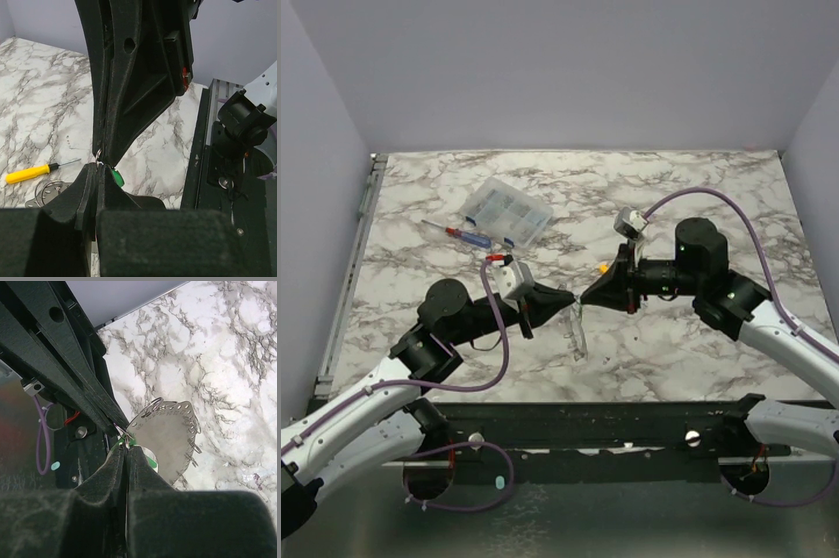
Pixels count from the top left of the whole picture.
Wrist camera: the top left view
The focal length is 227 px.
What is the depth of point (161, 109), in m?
0.183
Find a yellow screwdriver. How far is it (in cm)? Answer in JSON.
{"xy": [34, 171], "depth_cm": 43.5}
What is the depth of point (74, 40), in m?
0.794
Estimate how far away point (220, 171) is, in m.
0.474
